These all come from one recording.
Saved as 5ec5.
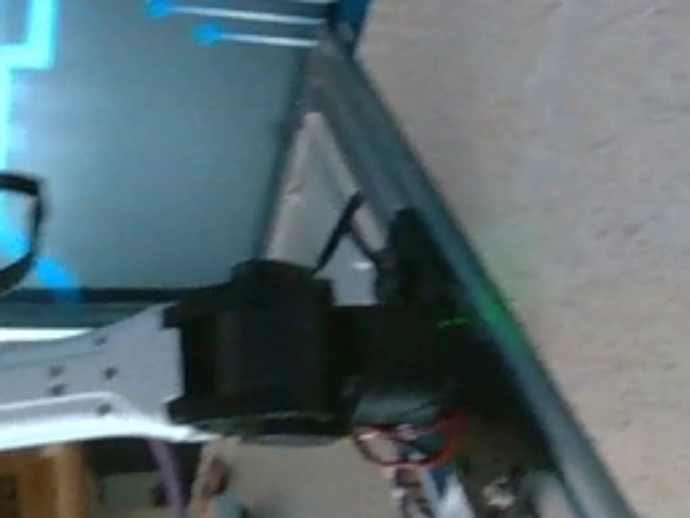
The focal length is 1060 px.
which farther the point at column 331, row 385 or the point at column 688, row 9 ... point at column 331, row 385
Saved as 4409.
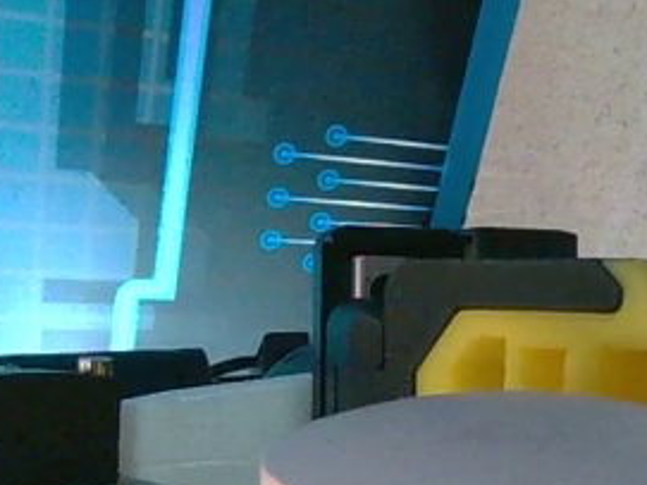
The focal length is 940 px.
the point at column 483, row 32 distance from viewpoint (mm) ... 727
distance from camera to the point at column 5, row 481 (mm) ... 126
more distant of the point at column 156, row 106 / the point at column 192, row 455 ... point at column 156, row 106
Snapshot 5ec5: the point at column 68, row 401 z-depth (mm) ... 494
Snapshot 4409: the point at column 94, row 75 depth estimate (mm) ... 682
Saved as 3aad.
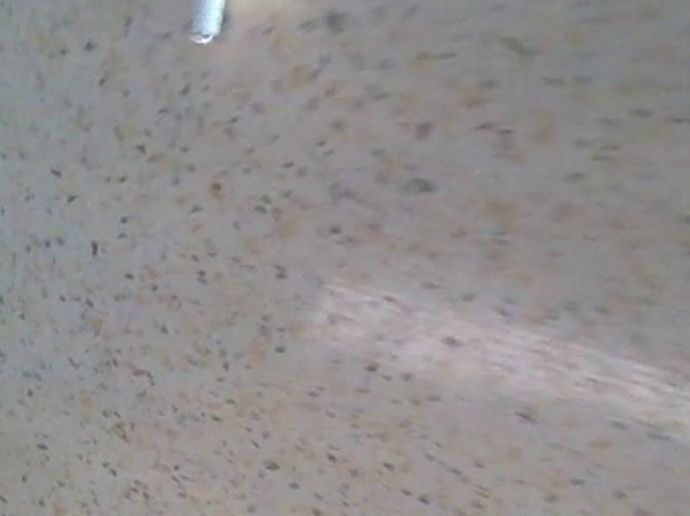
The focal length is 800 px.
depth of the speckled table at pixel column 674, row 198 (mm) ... 151
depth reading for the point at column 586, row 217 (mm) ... 159
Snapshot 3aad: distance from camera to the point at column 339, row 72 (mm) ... 175
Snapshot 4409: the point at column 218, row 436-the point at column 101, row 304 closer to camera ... point at column 218, row 436
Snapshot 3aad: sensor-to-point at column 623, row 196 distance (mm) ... 155
